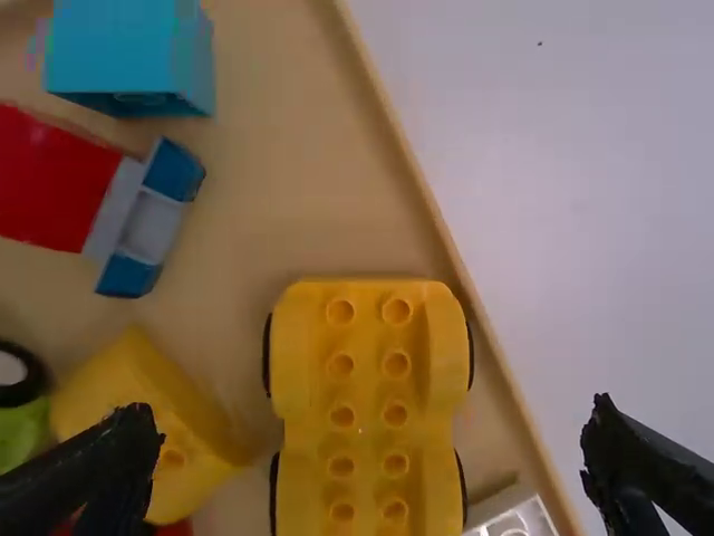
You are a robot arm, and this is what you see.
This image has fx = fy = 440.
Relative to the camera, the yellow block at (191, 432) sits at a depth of 0.133 metres.
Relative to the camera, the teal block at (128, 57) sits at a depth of 0.107 metres.
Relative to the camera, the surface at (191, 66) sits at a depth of 0.118 metres.
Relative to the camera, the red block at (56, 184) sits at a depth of 0.115 metres.
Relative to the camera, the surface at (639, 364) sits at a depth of 0.160 metres.
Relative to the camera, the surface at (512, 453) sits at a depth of 0.160 metres.
